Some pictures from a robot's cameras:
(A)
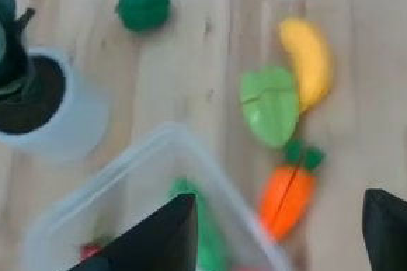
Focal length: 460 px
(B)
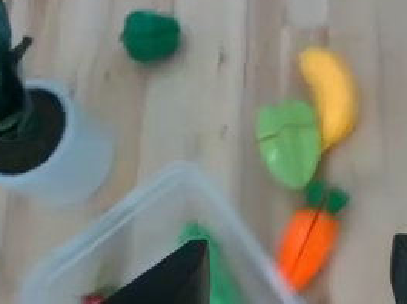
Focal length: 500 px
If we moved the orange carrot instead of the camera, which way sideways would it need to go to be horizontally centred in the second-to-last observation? left
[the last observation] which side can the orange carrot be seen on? right
